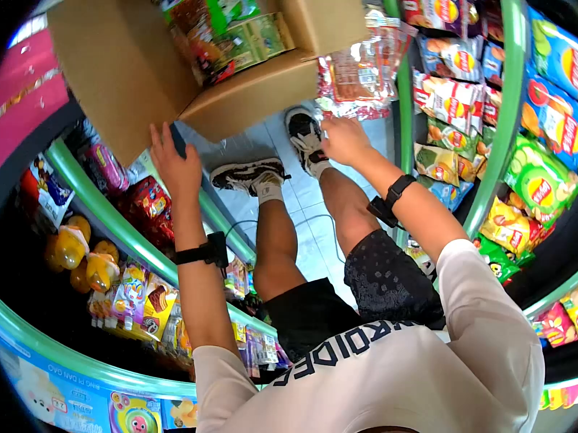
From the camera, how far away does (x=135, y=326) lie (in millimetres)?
381

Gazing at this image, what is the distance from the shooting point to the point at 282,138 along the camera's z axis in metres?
0.784

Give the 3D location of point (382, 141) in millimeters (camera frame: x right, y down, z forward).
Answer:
(441, -358, 952)

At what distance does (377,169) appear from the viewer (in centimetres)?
37.8

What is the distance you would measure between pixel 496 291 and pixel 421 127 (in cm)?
63.9

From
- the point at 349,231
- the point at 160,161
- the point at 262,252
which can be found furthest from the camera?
the point at 262,252

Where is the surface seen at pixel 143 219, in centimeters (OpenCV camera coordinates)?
(-43.2, 1.0, 55.7)

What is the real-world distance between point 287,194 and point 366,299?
0.631 metres

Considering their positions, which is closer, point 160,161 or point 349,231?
point 160,161

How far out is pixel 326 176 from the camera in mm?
658

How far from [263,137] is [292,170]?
0.204 metres

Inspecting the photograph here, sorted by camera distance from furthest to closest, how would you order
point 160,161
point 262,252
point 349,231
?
1. point 262,252
2. point 349,231
3. point 160,161

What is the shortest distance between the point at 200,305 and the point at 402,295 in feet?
1.206

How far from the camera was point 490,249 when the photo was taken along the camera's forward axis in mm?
483

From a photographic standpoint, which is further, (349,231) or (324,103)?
(324,103)

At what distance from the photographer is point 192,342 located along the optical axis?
0.296 meters

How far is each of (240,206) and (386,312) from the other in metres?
0.749

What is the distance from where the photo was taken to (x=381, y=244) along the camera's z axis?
1.390 ft

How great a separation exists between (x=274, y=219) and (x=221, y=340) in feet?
1.297

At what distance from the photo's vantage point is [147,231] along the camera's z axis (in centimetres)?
58.9

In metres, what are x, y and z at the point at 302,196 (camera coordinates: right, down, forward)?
(0.064, -0.094, 1.033)

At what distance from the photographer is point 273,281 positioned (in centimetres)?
51.7
